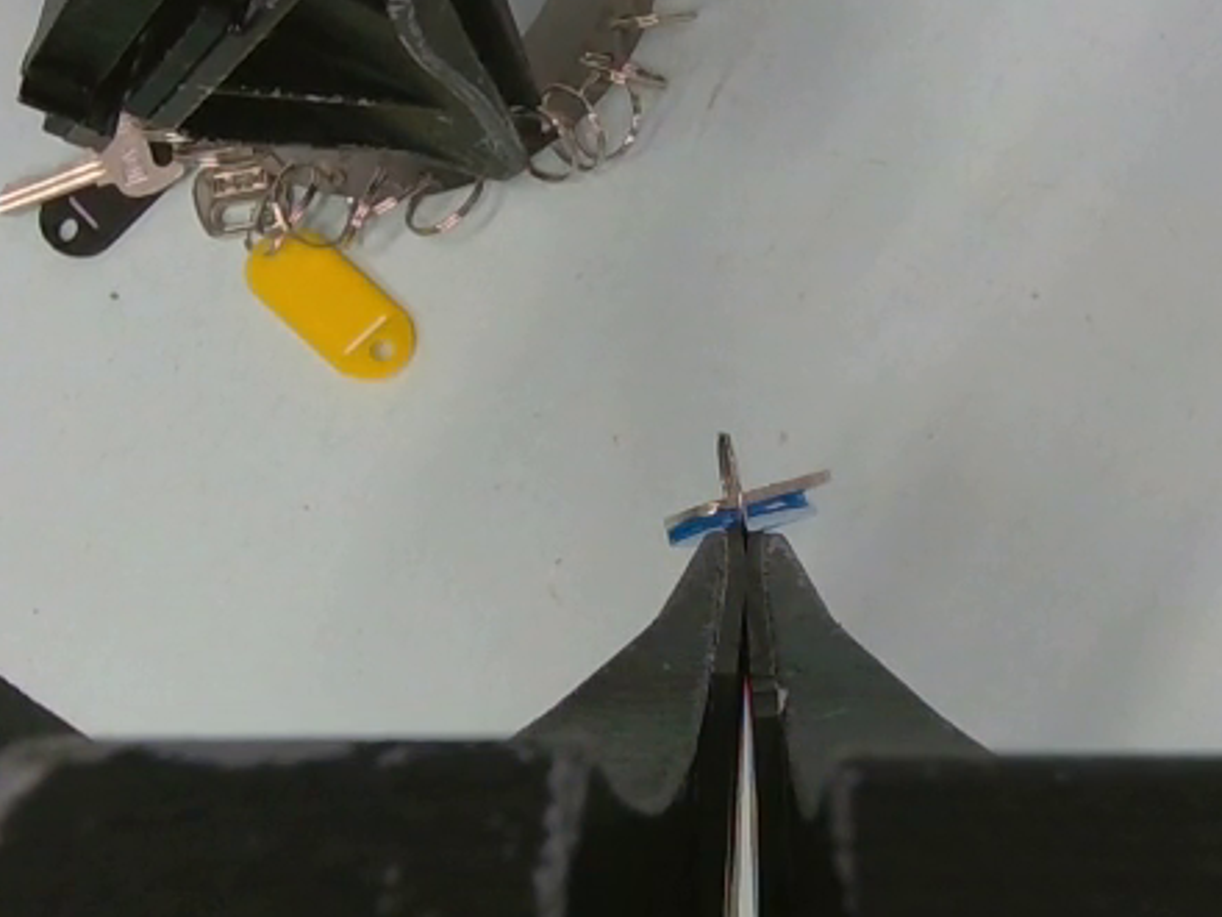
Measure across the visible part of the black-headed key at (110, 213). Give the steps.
Actual size ~ 3.2 cm
Edges: (43, 238), (153, 198)
Size in the image = sqrt((153 - 43)**2 + (238 - 198)**2) = 117 px
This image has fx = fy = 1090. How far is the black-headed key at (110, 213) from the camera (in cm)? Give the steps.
Depth = focal length * actual size / size in the image = 1090 * 3.2 / 117 = 29.8 cm
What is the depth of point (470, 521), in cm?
27.0
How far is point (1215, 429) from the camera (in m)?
0.262
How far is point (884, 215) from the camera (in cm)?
27.4
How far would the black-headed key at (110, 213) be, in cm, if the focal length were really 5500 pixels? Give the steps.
Depth = focal length * actual size / size in the image = 5500 * 3.2 / 117 = 150.4 cm
